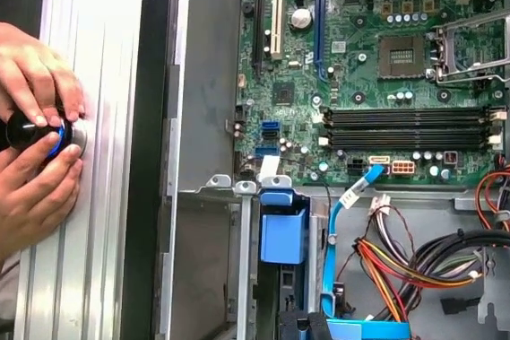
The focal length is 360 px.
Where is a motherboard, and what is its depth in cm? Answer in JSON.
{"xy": [342, 92], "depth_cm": 33.7}
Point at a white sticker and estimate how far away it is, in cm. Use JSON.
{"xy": [338, 46], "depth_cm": 34.1}
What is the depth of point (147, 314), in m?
0.192
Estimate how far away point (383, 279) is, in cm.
26.7
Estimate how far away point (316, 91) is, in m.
0.342
